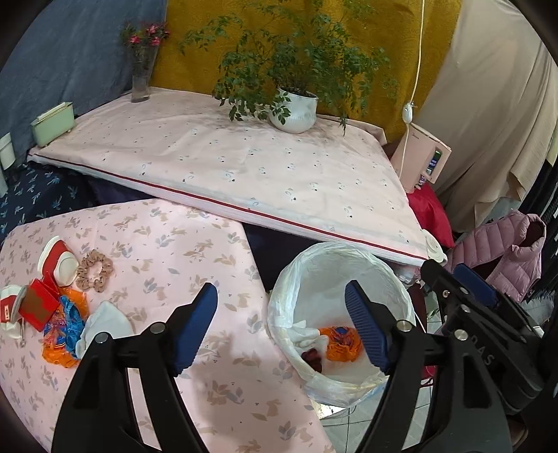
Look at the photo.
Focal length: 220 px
I need to know which of point (387, 98) and point (249, 358) is farther from the camera. Point (387, 98)
I need to know which of point (256, 354) and point (271, 275) is farther from the camera. Point (271, 275)
I need to know which of point (119, 245) and point (324, 109) is farther from the camera. Point (324, 109)
i need the depth for point (453, 236)
[inches] 33.5 inches
Checking: how far is point (387, 98) from point (453, 236) in inches? 30.1 inches
Using depth, how far is point (119, 245) from point (271, 275) in inches? 10.8 inches
